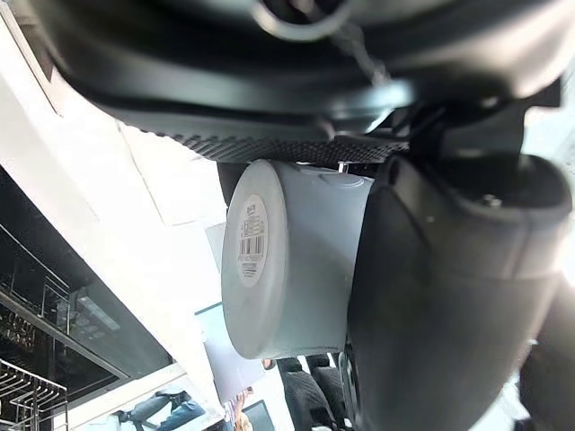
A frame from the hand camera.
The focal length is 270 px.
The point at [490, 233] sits 4.3 centimetres from the camera.
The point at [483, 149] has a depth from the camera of 5.0 centimetres.
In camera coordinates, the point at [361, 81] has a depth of 4.7 centimetres.
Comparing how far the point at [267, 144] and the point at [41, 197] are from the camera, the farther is the point at [41, 197].
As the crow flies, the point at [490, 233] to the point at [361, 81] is 3.4 centimetres.
